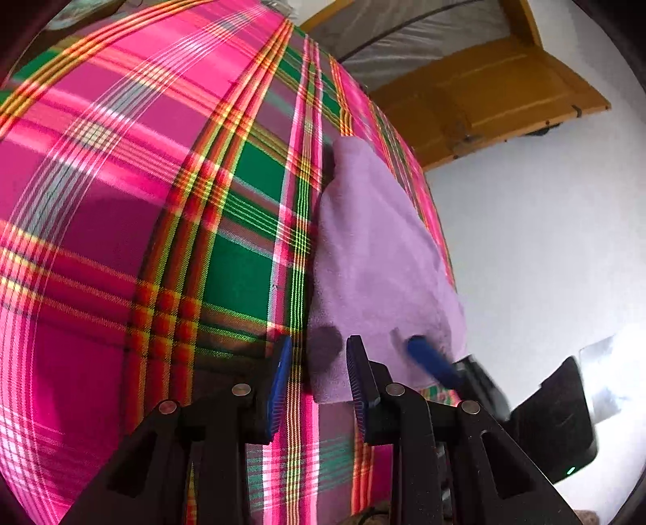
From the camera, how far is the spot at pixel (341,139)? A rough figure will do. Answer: Approx. 0.20 m
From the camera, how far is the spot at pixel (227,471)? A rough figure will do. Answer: Approx. 0.04 m
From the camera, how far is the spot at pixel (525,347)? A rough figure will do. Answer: Approx. 0.78 m
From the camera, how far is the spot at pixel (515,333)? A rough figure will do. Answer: Approx. 0.83 m
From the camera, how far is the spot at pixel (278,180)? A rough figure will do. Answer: Approx. 0.16 m
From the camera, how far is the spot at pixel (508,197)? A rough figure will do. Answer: Approx. 0.95 m
